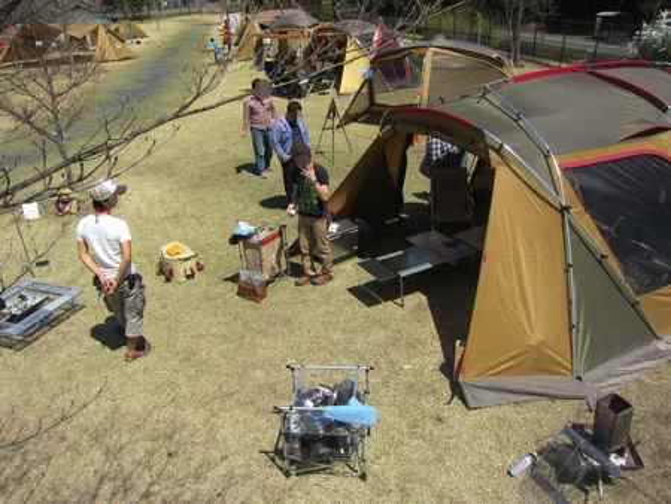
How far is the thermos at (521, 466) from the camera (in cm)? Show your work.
Edges: (509, 476), (534, 453)
Real span across the line of sight ≈ 26.0 cm
Span in the image = √((534 − 509)² + (476 − 453)²) = 34 px
Focal length ≈ 610 px
Distance = focal length × real span / span in the image = 610 × 26.0 / 34 = 466.5 cm
